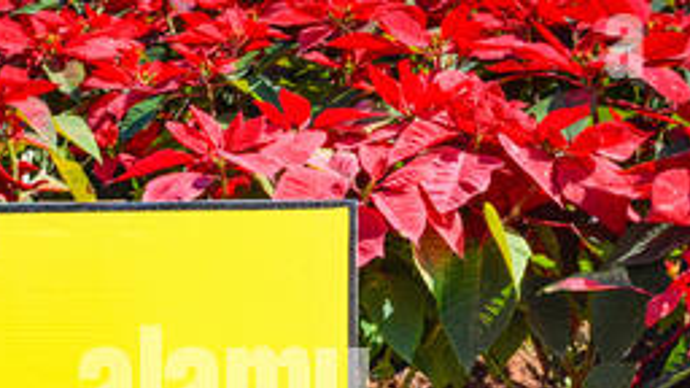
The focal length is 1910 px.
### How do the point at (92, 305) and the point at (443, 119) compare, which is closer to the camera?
the point at (92, 305)

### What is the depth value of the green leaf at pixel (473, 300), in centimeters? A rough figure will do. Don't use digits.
one hundred forty-nine centimetres

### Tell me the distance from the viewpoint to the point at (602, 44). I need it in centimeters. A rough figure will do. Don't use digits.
one hundred fifty-eight centimetres

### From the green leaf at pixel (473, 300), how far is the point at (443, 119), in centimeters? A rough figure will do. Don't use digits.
fourteen centimetres

